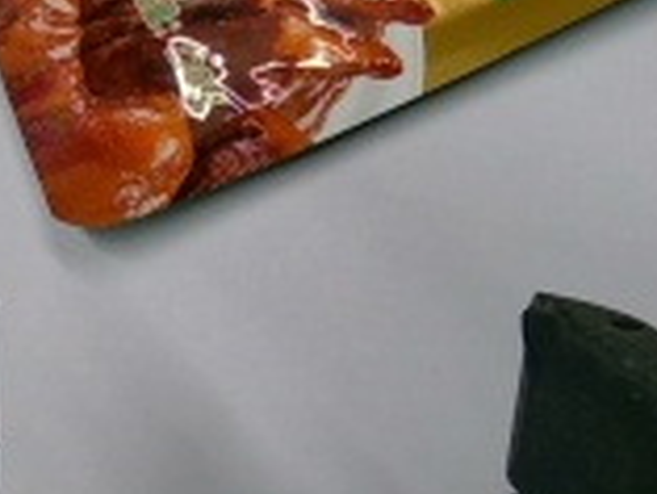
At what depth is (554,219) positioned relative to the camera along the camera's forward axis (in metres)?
0.162

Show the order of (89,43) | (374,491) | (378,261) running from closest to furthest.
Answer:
(374,491) → (378,261) → (89,43)

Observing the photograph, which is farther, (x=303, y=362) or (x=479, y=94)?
(x=479, y=94)

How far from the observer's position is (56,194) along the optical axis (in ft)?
0.558

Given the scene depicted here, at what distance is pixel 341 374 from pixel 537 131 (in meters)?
0.059

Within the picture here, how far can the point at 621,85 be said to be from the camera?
17.6cm

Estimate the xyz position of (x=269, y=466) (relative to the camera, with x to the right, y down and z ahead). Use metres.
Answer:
(-0.009, 0.034, 0.141)

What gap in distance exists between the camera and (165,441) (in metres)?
0.145

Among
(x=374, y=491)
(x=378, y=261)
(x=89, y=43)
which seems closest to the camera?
(x=374, y=491)

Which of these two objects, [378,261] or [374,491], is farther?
[378,261]

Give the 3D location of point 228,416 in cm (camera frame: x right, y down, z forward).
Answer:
(-1.7, 2.8, 14.7)

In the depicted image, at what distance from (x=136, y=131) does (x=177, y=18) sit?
29 mm

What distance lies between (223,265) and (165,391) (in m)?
0.026

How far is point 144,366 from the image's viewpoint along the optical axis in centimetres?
15.4

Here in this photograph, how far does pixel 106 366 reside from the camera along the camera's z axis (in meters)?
0.154

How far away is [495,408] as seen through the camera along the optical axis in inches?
5.64

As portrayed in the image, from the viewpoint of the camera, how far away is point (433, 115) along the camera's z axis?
0.584 feet

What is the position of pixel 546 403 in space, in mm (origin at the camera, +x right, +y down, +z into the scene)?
(21, 16, 96)

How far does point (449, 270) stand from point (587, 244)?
2.2cm

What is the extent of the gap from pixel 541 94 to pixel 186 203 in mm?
68

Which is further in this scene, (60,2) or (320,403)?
(60,2)

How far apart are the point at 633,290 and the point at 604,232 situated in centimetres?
1.2

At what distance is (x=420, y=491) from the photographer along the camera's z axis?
5.39 inches
